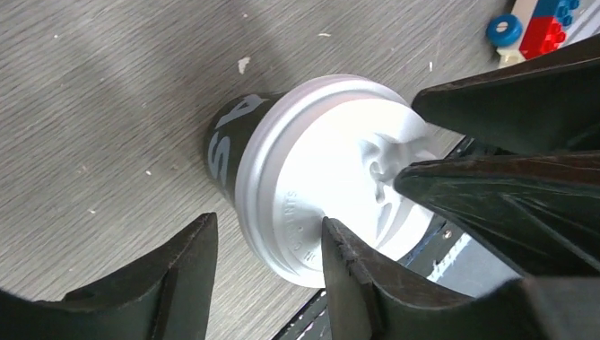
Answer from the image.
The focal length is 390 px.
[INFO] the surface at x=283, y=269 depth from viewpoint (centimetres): 15.0
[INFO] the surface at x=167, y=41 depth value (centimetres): 19.7
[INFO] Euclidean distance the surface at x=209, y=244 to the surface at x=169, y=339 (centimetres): 4.9
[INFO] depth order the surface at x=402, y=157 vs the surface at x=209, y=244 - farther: surface at x=402, y=157
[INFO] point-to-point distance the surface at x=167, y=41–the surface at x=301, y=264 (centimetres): 13.3
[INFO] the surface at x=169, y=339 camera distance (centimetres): 7.8
